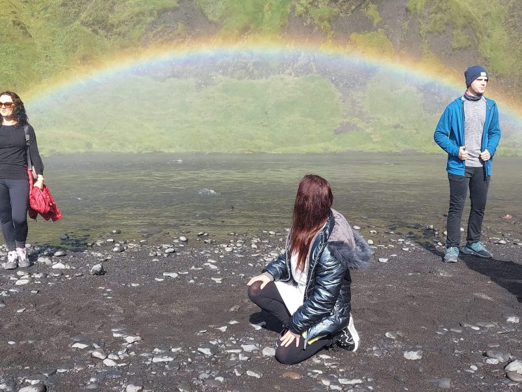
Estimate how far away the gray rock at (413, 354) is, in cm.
607.4
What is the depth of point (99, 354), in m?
6.004
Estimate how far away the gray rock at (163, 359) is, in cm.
596.1
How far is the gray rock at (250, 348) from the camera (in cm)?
632.8
